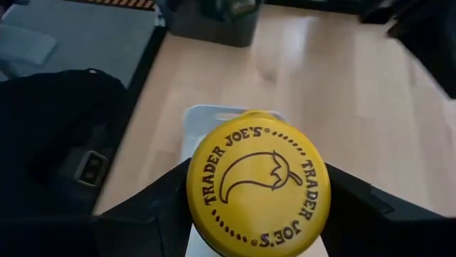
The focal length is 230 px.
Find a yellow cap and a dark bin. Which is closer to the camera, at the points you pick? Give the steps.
Yellow cap: at (258, 190), depth ≈ 7.1 cm
Dark bin: at (189, 25), depth ≈ 43.6 cm
Compare the depths: 7.1 < 43.6
Closer to the camera: yellow cap
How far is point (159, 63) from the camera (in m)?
0.442
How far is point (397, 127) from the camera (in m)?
0.377
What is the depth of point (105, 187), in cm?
34.6
